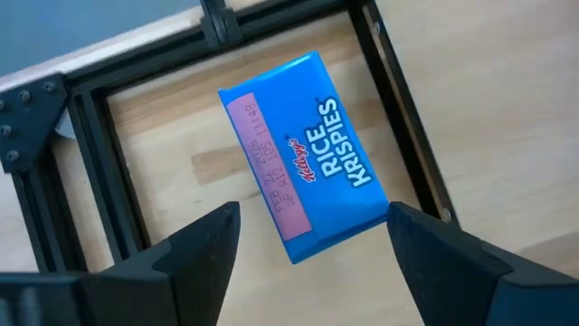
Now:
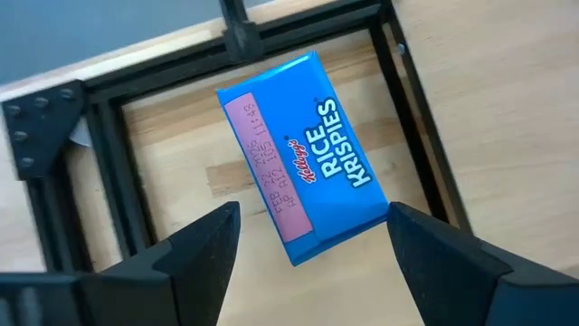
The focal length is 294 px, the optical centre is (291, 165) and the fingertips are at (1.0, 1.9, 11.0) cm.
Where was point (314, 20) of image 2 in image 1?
[292, 4]
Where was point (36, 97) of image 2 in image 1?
[19, 91]
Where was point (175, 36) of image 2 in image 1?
[155, 27]
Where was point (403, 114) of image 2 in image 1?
[385, 97]
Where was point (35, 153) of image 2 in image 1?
[20, 146]
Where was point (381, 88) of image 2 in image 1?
[362, 70]
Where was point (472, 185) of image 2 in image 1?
[450, 163]
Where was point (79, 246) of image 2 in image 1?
[67, 234]
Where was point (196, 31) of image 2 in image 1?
[175, 20]
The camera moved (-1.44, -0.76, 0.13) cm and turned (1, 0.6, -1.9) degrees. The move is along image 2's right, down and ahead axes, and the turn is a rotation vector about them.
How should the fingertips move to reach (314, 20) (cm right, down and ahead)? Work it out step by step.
In image 1: (292, 4)
Lens distortion: small
With the camera's turn undone = (292, 4) rotated by (-1, -0.6, 1.9) degrees = (294, 11)
Shift in x = 294 - 314 = -20 px
Pixels from centre = 294 - 291 = 3 px
Depth = (focal length × move right - pixels from centre × move ahead) / shift = (294 × (-1.44) - 3 × 0.13) / (-20) = (-423.36 - 0.39) / (-20) = -423.75 / (-20) = 21.2 cm
Right of the camera = (x - centre x) × depth / focal length = (314 - 291) × 21.2 / 294 = 1.7 cm
Down from the camera = (y - centre y) × depth / focal length = (20 - 165) × 21.2 / 294 = -10.5 cm
Offset = (right, down, depth) - fingertips = (1.7, -10.5, 21.2) - (1.0, 1.9, 11.0) = (0.7, -12.4, 10.2) cm
Would closing now pinch that exact spot? no
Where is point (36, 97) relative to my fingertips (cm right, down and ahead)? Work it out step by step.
In image 1: (19, 91)
Lens distortion: small
With the camera's turn undone = (19, 91) rotated by (-1, -0.6, 1.9) degrees = (17, 87)
Shift in x = 17 - 36 = -19 px
Pixels from centre = 17 - 291 = -274 px
Depth = (focal length × move right - pixels from centre × move ahead) / shift = (294 × (-1.44) - (-274) × 0.13) / (-19) = (-423.36 - (-35.62)) / (-19) = -387.74 / (-19) = 20.4 cm
Right of the camera ≈ -17.9 cm
Down from the camera ≈ -4.8 cm
Offset = (right, down, depth) - fingertips = (-17.9, -4.8, 20.4) - (1.0, 1.9, 11.0) = (-18.9, -6.7, 9.4) cm
Would closing now pinch that exact spot? no
